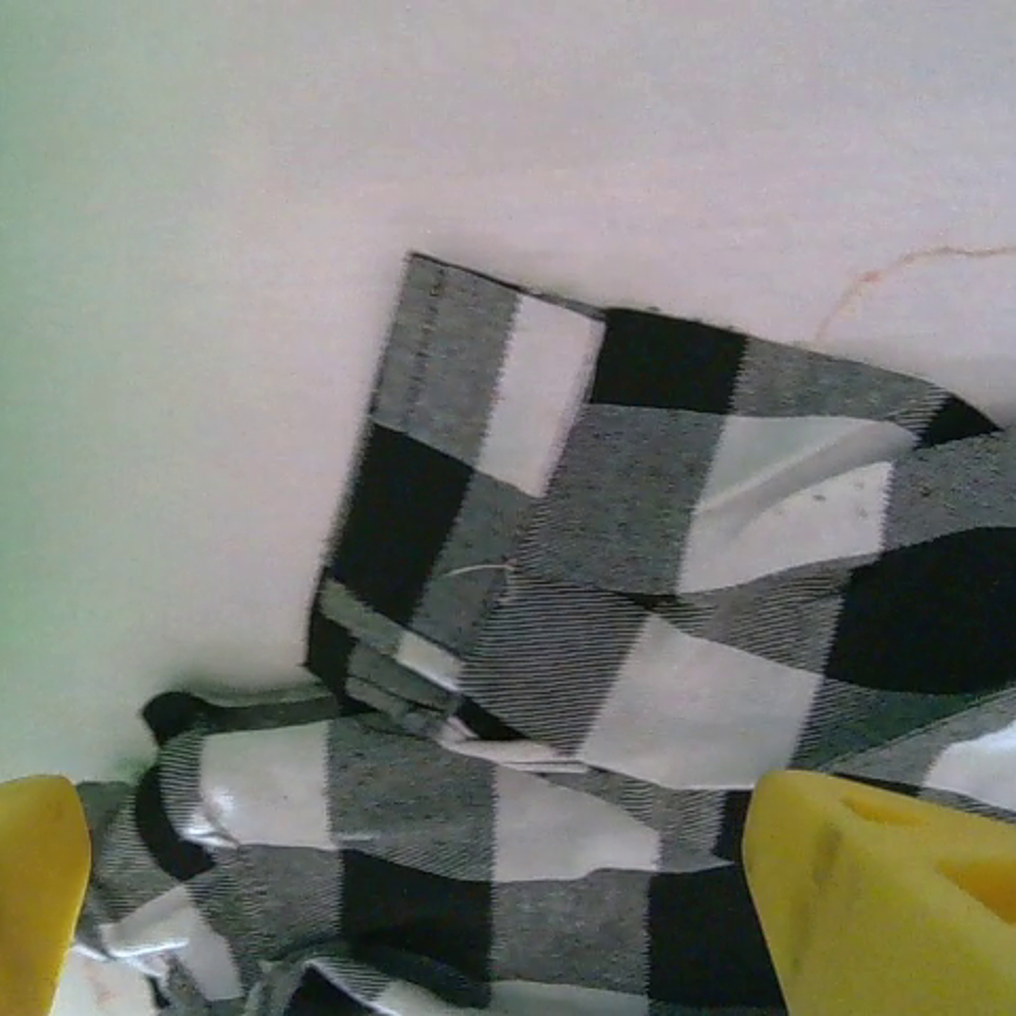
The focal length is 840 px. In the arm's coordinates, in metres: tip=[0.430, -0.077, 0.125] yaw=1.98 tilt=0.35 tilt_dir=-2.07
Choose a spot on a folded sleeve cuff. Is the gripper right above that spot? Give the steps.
Folded sleeve cuff: pixel (568, 532)
Going straight down, the gripper lands at: (501, 597)
Offset right in the picture ≈ 0.014 m
Offset up in the picture ≈ 0.015 m
Picture right, in the arm's axes = (cos(yaw), sin(yaw)) = (cos(1.98), sin(1.98)) = (-0.398, 0.917)
Picture up, in the arm's axes = (-sin(yaw), cos(yaw)) = (-0.917, -0.398)
Move = offset right × picture right + offset up × picture up = 0.014 × (-0.398, 0.917) + 0.015 × (-0.917, -0.398) = (-0.019, 0.007) m
New position = tip + move = (0.430, -0.077) + (-0.019, 0.007) = (0.411, -0.070) m
Length of the move = √((-0.019)² + 0.007²) = 0.02025 m
Lined up (within 0.02 m)? 0.02025 ≥ 0.02, so no
